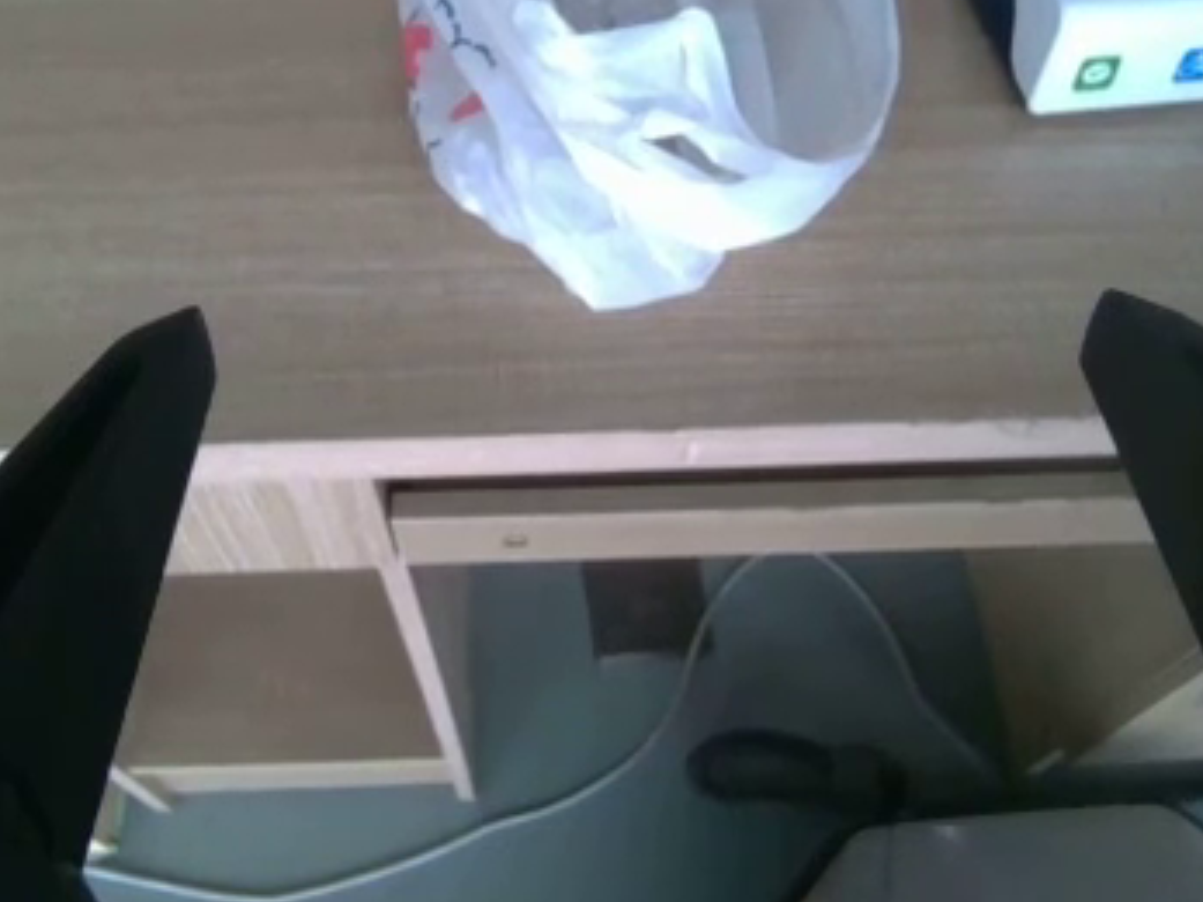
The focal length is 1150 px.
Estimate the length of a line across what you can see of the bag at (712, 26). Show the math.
Real size ≈ 20.5 cm
Opposite edges: (403, 26), (896, 26)
Size in pixels = 896 − 403 = 493 px
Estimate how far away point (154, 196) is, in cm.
47.0
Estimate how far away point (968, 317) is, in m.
0.439
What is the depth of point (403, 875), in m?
0.974
